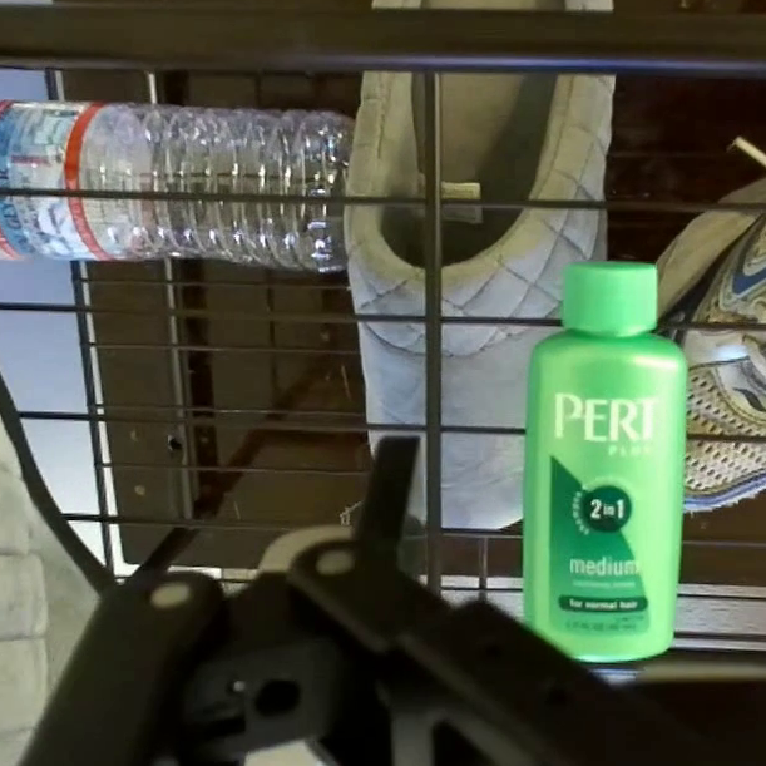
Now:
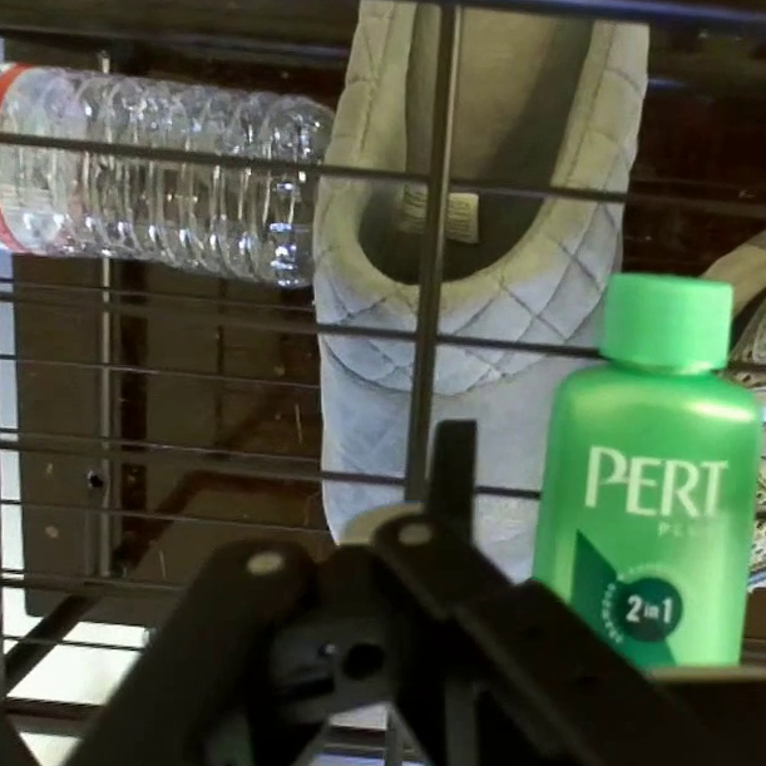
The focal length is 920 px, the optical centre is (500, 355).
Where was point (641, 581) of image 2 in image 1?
[599, 488]
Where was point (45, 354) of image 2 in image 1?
[122, 338]
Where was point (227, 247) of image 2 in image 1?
[274, 244]
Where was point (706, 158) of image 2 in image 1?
[694, 119]
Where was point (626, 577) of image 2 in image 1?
[588, 486]
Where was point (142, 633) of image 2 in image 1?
[225, 573]
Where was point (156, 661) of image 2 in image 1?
on the gripper
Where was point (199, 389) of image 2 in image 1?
[257, 358]
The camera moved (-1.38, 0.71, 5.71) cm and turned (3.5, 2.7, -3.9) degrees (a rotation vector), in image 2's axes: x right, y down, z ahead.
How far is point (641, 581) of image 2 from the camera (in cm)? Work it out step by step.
Same point in image 1: (599, 488)
Lens distortion: small
Corrected for the turn = (599, 488) rotated by (-3.5, -2.7, 3.9) degrees = (545, 550)
Disparity in x = 545 − 641 = -96 px
Pixels from centre = 545 − 500 = 45 px
Depth = (focal length × move right − pixels from centre × move ahead) / disparity = (920 × (-1.38) − 45 × 5.71) / (-96) = (-1269.6 − 256.95) / (-96) = -1526.55 / (-96) = 15.9 cm
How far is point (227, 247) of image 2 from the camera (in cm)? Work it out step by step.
Same point in image 1: (274, 244)
Lens distortion: small
Corrected for the turn = (274, 244) rotated by (-3.5, -2.7, 3.9) degrees = (235, 283)
Disparity in y = 283 − 247 = 36 px
Pixels from centre = 283 − 355 = -72 px
Depth = (focal length × move down − pixels from centre × move ahead) / disparity = (920 × 0.71 − (-72) × 5.71) / 36 = (653.2 − (-411.12)) / 36 = 1064.32 / 36 = 29.6 cm
